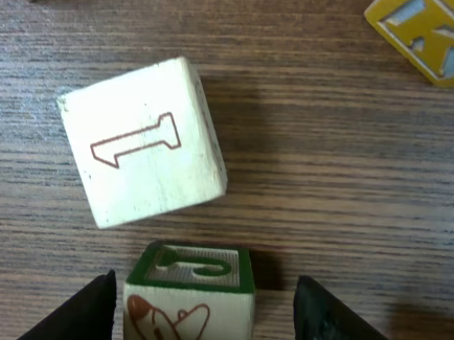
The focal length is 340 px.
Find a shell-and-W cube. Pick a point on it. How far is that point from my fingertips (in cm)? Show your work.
Where the fingertips would meet: pixel (204, 292), depth ≈ 9.5 cm
Shell-and-W cube: pixel (190, 282), depth ≈ 8.0 cm
Forward = object depth - fingertip depth = 8.0 - 9.5 = -1.5 cm
Right of the fingertips ≈ -0.3 cm
Down from the fingertips ≈ -0.8 cm
Distance = √(forward² + right² + down²) = √((-1.5)² + (-0.3)² + (-0.8)²) = 1.7 cm
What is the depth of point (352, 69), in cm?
9.5
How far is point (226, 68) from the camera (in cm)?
9.8
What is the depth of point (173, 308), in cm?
7.7
